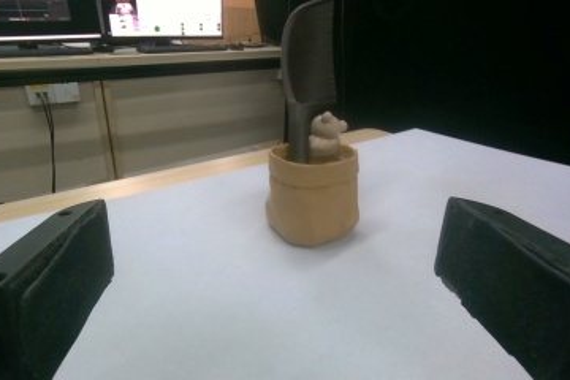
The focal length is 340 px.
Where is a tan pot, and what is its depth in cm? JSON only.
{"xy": [312, 201], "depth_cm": 27.8}
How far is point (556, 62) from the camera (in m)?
0.731
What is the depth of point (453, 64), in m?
0.942
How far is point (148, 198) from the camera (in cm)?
38.7
